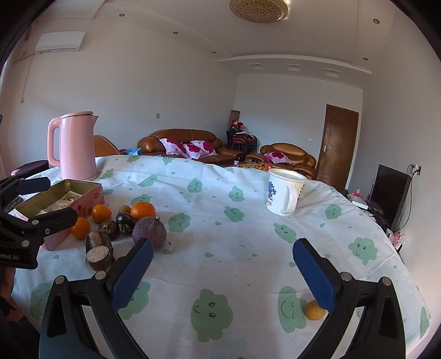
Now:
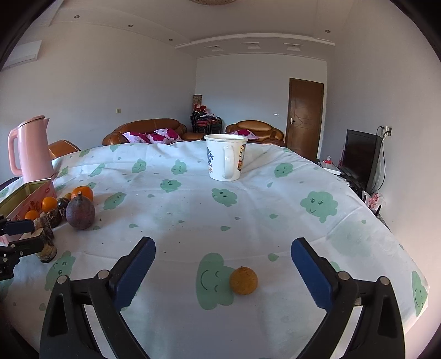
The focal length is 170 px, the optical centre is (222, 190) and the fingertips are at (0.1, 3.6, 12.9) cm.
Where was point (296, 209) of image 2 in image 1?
[345, 251]
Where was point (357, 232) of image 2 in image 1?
[390, 275]
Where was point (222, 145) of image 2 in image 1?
[287, 184]
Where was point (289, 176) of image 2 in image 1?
[339, 219]
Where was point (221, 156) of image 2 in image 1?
[284, 193]
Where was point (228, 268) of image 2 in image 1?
[301, 300]
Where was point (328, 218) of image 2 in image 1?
[369, 262]
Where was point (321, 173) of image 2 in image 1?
[366, 219]
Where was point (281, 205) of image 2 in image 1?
[333, 246]
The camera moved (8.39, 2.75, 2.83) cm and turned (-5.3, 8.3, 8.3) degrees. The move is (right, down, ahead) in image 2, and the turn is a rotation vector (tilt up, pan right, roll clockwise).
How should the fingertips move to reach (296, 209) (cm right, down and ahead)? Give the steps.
Match in image 1: (345, 251)
Lens distortion: too large to triangulate
Depth ≈ 24.7 cm
Right of the camera ≈ 11.6 cm
Down from the camera ≈ 2.9 cm
From the fingertips = (right, down, depth) - fingertips = (11.6, 2.9, 24.7) - (0.1, 3.6, 12.9) = (11.5, -0.7, 11.8) cm
Between the fingers? no
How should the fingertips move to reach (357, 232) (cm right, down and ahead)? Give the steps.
Match in image 1: (390, 275)
Lens distortion: too large to triangulate
Depth ≈ 14.6 cm
Right of the camera ≈ 15.8 cm
Down from the camera ≈ 4.9 cm
From the fingertips = (right, down, depth) - fingertips = (15.8, 4.9, 14.6) - (0.1, 3.6, 12.9) = (15.7, 1.3, 1.7) cm
Between the fingers? no
